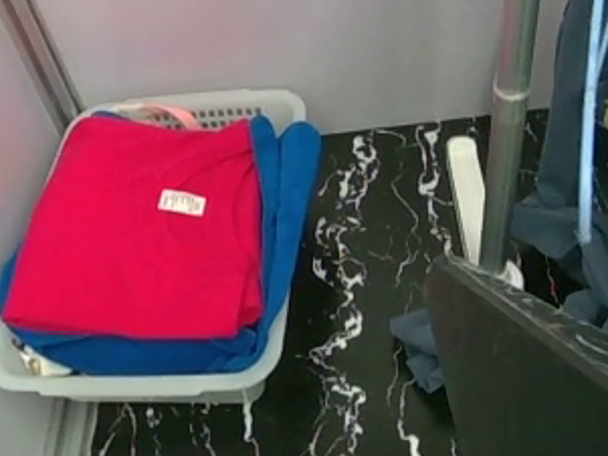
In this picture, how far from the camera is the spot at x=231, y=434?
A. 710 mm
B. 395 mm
A

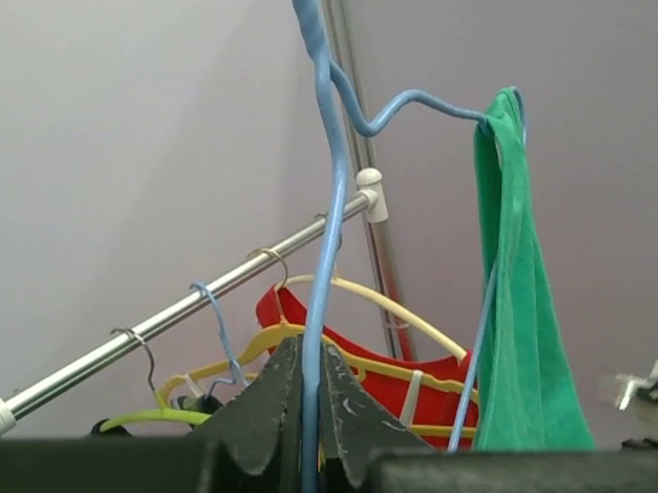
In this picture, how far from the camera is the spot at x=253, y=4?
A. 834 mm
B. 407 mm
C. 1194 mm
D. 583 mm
A

